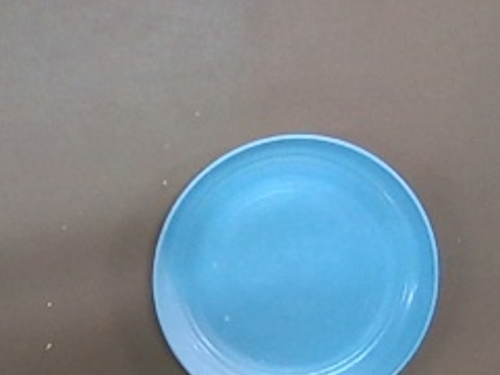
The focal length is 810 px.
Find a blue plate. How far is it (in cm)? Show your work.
Location: (293, 260)
Opposite edges: (154, 276), (436, 276)
Apparent size = 436 − 154 = 282 px
Actual size ≈ 19.6 cm
Depth = focal length × actual size ÷ apparent size = 810 × 19.6 ÷ 282 = 56.3 cm
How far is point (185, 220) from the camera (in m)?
0.554
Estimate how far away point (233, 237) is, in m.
0.565
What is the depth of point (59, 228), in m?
0.566
